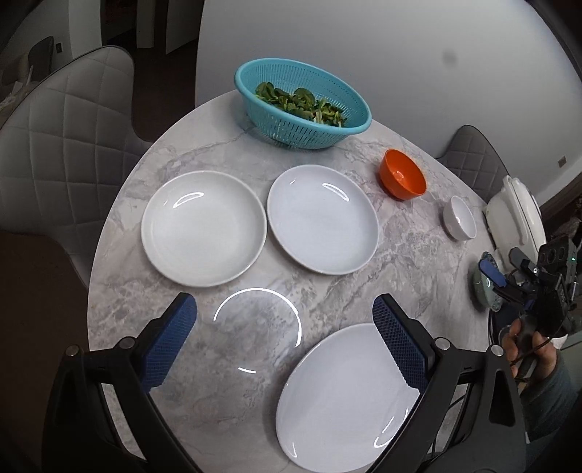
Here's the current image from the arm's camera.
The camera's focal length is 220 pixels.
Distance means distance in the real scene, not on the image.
Q1. Could you work out the distance between the spot at pixel 304,353 and the spot at pixel 417,209? Roughly is fine. Answer in a sentence.
A1. Measured point to point, the spot at pixel 304,353 and the spot at pixel 417,209 are 42 centimeters apart.

Q2. Find the distance between the spot at pixel 304,353 and the camera. Roughly is fine. Answer in a sentence.
A2. The spot at pixel 304,353 has a depth from the camera of 26 centimeters.

Q3. The spot at pixel 136,282 is how far from the camera? Roughly is fine. Answer in a sentence.
A3. In this image, the depth of the spot at pixel 136,282 is roughly 23 centimeters.

Q4. If you measured from the camera, would the spot at pixel 444,347 or the spot at pixel 283,79 be closer? Answer in a sentence.
A4. Checking the spot at pixel 444,347 against the spot at pixel 283,79, the one with less depth is the spot at pixel 444,347.

